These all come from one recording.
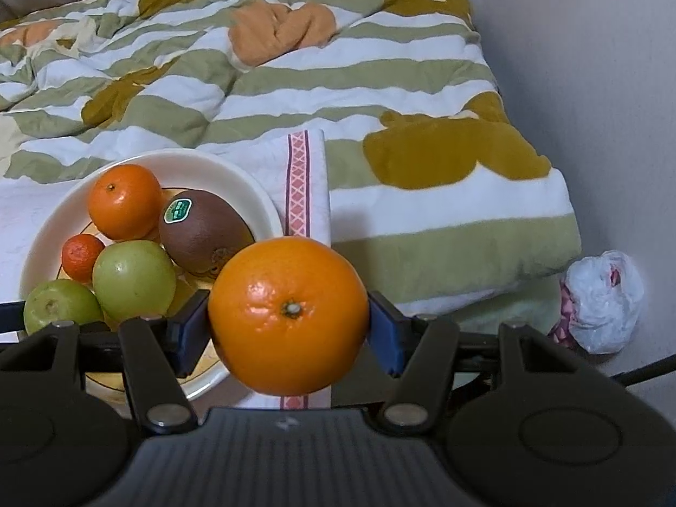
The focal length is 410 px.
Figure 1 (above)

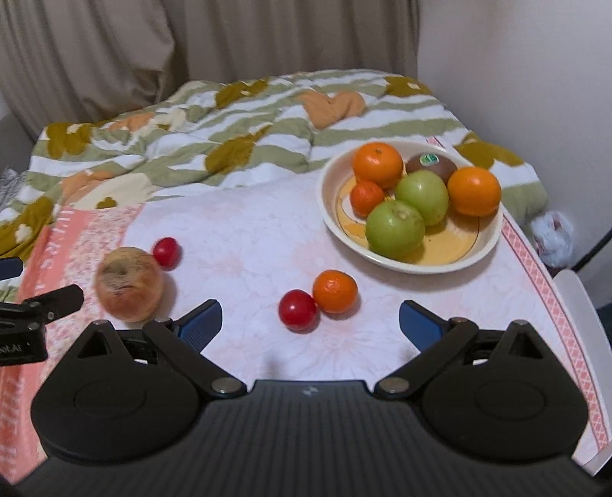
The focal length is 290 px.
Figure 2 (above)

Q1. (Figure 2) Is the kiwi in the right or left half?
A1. Right.

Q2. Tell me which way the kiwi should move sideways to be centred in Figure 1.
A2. Right.

